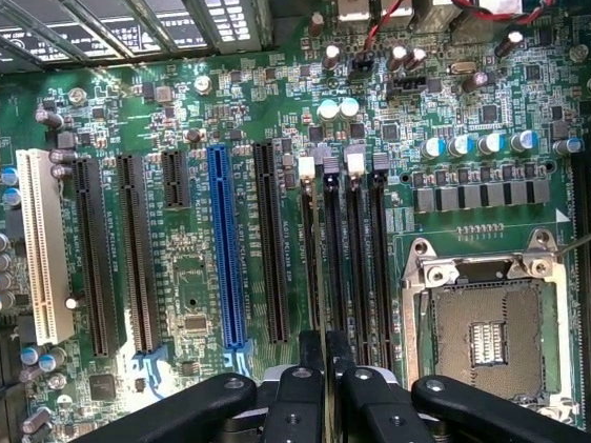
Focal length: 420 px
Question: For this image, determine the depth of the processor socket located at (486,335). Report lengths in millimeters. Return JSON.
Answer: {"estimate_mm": 191}

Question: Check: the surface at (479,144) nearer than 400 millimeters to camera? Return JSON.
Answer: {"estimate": true}

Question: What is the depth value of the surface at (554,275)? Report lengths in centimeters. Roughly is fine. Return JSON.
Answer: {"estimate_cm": 19}

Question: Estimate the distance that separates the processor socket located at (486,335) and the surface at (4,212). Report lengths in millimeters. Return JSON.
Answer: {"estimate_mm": 233}

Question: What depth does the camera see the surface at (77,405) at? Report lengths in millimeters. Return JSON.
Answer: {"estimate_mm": 195}

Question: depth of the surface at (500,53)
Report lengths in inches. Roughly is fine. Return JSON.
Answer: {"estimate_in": 7}

